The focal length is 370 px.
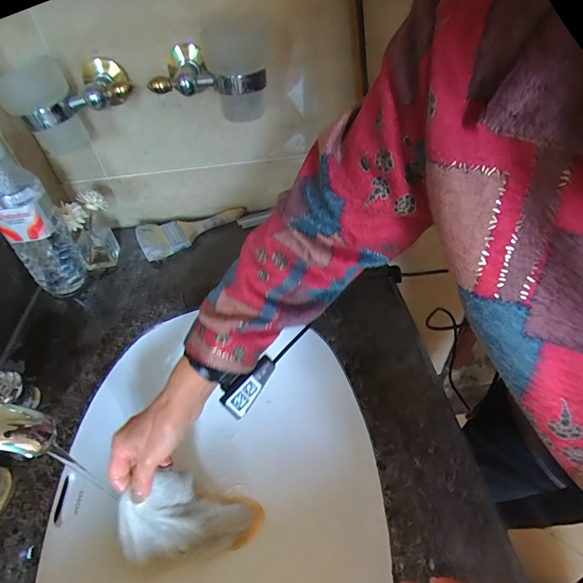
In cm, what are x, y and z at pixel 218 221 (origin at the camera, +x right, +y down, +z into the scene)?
(-13.2, -12.7, 67.3)

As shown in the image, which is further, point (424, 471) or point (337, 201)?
point (424, 471)

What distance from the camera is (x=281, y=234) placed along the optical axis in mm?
345

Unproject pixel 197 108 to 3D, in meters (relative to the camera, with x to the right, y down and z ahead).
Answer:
(-0.147, -0.283, 0.579)

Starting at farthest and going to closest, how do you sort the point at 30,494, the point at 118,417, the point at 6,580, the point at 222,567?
the point at 118,417, the point at 222,567, the point at 30,494, the point at 6,580

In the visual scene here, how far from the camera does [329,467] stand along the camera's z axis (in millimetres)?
494

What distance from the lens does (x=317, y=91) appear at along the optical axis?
22.84 inches

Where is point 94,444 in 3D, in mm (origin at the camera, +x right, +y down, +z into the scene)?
(-240, 187, 450)

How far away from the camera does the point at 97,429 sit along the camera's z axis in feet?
1.498

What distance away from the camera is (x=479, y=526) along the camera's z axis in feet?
1.075

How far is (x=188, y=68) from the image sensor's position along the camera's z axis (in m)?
0.495

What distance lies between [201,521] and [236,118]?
0.512m

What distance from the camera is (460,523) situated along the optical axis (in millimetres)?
328

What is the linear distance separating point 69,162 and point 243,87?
1.015 feet

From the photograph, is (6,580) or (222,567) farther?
(222,567)

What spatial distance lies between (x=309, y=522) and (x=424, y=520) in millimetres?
177

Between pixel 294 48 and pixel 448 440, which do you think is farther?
pixel 294 48

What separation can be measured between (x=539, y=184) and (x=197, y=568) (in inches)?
20.10

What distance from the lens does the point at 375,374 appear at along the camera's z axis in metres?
0.446

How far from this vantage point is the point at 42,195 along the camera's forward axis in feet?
1.645

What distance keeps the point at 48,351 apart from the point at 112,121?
13.53 inches

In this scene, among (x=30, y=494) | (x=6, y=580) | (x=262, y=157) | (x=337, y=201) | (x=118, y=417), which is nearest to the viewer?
(x=337, y=201)

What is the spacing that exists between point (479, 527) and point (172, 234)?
57.6 centimetres
